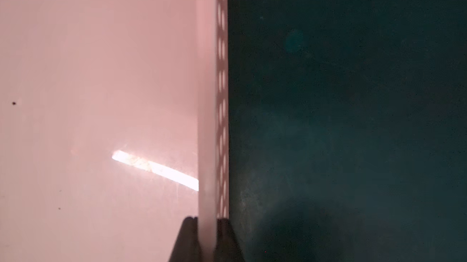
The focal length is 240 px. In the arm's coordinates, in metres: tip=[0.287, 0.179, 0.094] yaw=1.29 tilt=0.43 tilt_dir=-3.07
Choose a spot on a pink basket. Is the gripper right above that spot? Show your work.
Pink basket: at (39, 5)
Spot straight below the gripper: (219, 164)
Gap right in the image ≈ -0.130 m
Gap up in the image ≈ 0.106 m
Image right, in the arm's axes = (cos(yaw), sin(yaw)) = (cos(1.29), sin(1.29)) = (0.277, 0.961)
Image up, in the arm's axes = (-sin(yaw), cos(yaw)) = (-0.961, 0.277)
Move = gap right × image right + gap up × image up = -0.130 × (0.277, 0.961) + 0.106 × (-0.961, 0.277) = (-0.138, -0.096) m
Goal = tip + move = (0.287, 0.179) + (-0.138, -0.096) = (0.149, 0.083) m
Length of the move = √((-0.138)² + (-0.096)²) = 0.168 m
Lined up (within 0.02 m)? 0.168 ≥ 0.02, so no
